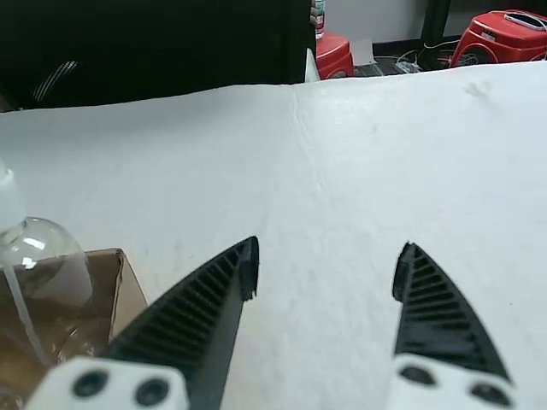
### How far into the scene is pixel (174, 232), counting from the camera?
28.8 cm.

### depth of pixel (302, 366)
21.0 cm.

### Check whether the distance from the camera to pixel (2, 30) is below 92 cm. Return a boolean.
True

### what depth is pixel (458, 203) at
30.4 cm.

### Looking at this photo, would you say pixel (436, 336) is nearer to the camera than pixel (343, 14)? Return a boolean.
True

